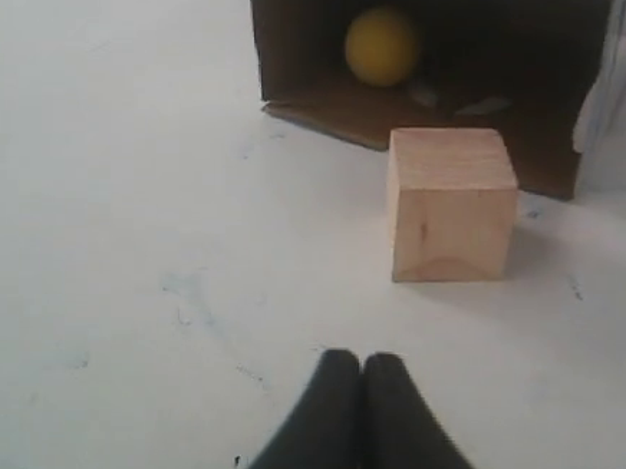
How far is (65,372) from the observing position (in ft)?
1.11

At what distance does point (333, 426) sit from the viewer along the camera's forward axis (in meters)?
0.09

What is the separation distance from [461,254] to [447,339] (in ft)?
0.15

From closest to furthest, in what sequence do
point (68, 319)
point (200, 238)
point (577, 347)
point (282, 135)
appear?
1. point (577, 347)
2. point (68, 319)
3. point (200, 238)
4. point (282, 135)

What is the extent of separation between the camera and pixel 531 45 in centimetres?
59.6

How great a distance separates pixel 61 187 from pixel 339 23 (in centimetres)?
24.3

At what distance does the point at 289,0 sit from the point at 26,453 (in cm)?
33.0

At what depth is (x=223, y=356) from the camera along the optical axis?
343mm

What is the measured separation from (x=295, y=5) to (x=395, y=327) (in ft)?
0.85

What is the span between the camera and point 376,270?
0.39 metres

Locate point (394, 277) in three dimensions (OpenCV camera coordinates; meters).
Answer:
(0.043, 0.023, 0.376)

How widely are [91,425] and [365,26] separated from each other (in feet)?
1.12

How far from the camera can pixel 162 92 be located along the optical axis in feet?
1.79

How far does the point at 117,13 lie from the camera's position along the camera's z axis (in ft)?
2.19

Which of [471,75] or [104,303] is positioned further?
[471,75]

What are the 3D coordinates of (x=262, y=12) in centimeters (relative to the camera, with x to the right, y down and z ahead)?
(-3.4, -15.0, 47.7)

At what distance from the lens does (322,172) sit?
1.510ft

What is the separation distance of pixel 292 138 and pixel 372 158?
6.1 centimetres

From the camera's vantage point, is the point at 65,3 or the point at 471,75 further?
the point at 65,3

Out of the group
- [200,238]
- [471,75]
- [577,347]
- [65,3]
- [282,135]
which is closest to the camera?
[577,347]

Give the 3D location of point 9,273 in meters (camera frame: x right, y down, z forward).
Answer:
(-0.161, 0.020, 0.393)

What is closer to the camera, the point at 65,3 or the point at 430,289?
the point at 430,289

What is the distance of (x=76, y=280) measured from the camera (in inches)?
15.23
